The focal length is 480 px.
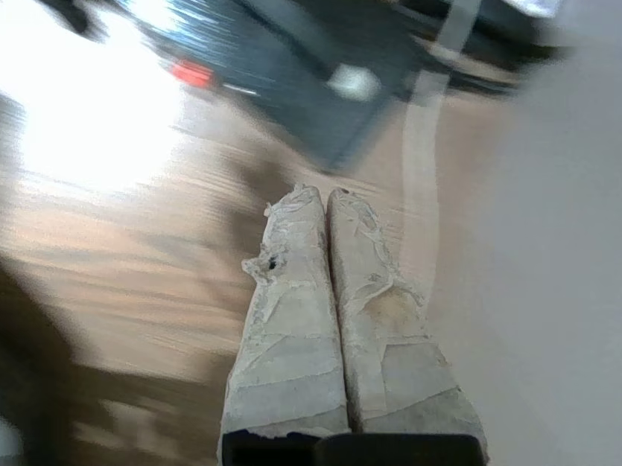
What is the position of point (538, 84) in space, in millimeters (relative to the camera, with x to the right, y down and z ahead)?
(303, -199, 660)

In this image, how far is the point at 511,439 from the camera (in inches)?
22.92

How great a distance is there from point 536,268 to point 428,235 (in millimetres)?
170

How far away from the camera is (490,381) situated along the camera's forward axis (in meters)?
0.63

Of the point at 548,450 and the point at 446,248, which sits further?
the point at 446,248

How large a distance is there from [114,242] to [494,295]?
50.4 centimetres

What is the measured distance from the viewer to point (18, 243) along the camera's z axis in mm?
570

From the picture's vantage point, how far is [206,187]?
623 mm

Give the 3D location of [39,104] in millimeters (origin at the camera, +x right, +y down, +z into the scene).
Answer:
(-322, -153, 551)

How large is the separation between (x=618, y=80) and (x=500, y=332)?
1.056 ft

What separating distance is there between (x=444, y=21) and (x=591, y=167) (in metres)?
0.26

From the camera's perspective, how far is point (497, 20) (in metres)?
0.64

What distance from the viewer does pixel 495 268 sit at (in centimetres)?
66.3

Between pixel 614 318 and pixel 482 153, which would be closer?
pixel 614 318

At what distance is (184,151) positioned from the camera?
1.989 ft

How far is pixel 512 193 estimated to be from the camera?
0.67 m

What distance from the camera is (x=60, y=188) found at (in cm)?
57.4

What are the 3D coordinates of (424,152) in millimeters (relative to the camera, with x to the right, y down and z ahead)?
(160, -115, 699)

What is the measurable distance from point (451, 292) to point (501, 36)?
0.36 metres

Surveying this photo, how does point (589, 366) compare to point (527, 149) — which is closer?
point (589, 366)

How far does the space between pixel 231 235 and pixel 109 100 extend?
0.23 m
